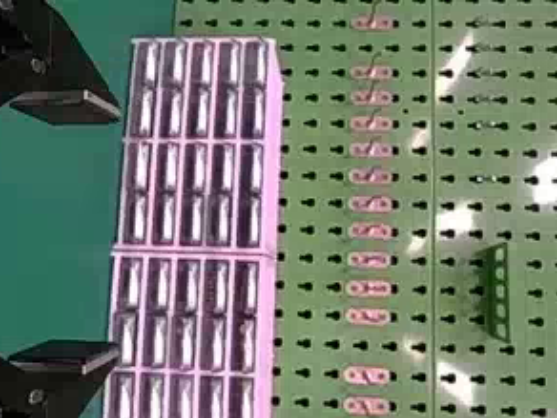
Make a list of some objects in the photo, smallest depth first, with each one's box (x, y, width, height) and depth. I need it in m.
1. pink pegboard hook: [343, 366, 48, 20]; 0.708 m
2. pink pegboard hook: [345, 307, 46, 19]; 0.722 m
3. pink pegboard hook: [347, 252, 44, 17]; 0.734 m
4. pink pegboard hook: [349, 221, 44, 19]; 0.741 m
5. pink pegboard hook: [349, 166, 44, 19]; 0.752 m
6. pink pegboard hook: [349, 139, 44, 19]; 0.757 m
7. pink pegboard hook: [351, 0, 44, 31]; 0.785 m

